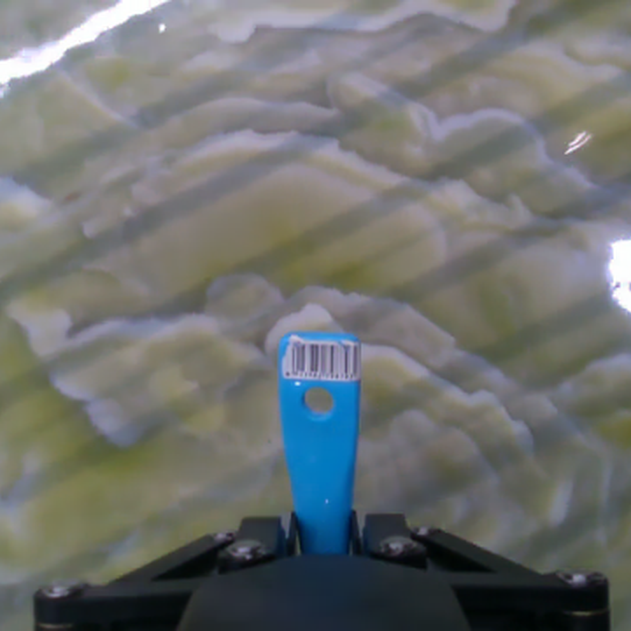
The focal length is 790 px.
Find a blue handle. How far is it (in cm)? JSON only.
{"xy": [319, 356], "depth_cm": 15.6}
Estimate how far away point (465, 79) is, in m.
0.347
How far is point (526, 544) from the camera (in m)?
0.340
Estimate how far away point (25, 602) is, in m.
0.345
